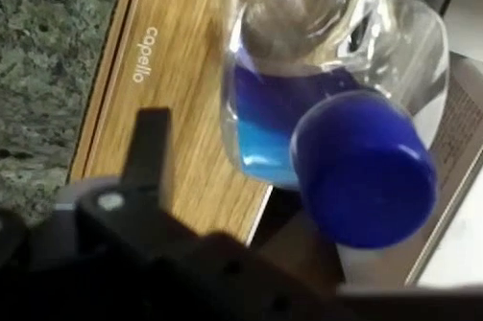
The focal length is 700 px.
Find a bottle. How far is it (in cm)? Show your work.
Position in the image: (337, 58)
Endpoints: (222, 80), (447, 80)
Apparent size = 447 − 222 = 225 px
Real size ≈ 6.7 cm
Depth = focal length × real size / apparent size = 700 × 6.7 / 225 = 20.8 cm
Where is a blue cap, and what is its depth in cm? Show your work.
Position in the image: (363, 164)
Endpoints: (326, 99), (398, 242)
Apparent size = √((398 − 326)² + (242 − 99)²) = 160 px
Real size ≈ 3.6 cm
Depth = focal length × real size / apparent size = 700 × 3.6 / 160 = 15.8 cm
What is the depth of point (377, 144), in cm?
14.8
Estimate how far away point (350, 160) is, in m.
0.148
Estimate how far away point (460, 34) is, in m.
0.334
